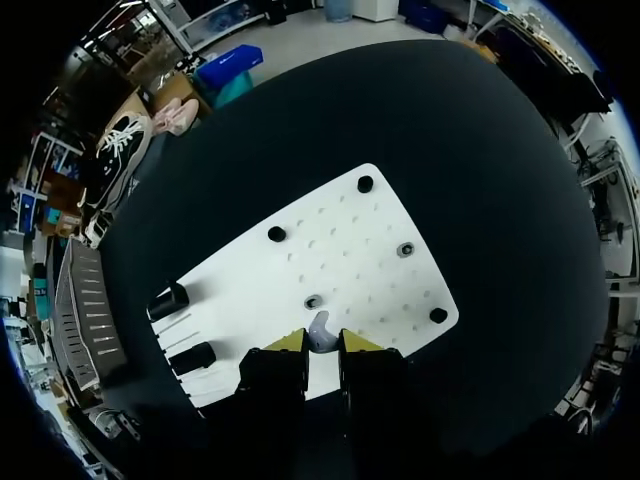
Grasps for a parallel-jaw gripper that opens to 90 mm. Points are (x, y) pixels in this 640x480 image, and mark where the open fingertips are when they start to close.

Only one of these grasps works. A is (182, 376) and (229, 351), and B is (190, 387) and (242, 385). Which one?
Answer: A

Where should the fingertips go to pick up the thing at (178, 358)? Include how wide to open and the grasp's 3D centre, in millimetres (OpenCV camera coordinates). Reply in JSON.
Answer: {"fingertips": [[187, 336], [207, 375]], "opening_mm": 44, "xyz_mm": [-126, 105, 163]}

